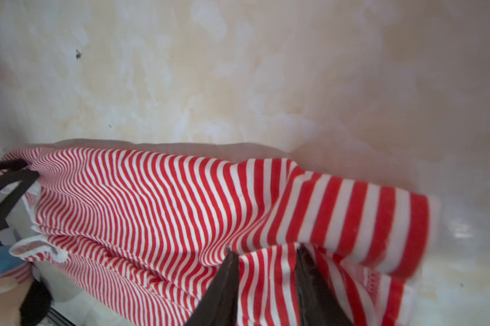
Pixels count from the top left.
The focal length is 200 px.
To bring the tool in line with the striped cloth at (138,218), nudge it left.
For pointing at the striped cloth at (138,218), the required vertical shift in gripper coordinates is down.
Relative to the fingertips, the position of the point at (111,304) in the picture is lower.
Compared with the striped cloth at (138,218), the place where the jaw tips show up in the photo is lower.
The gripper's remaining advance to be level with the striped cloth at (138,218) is 0.07 m.
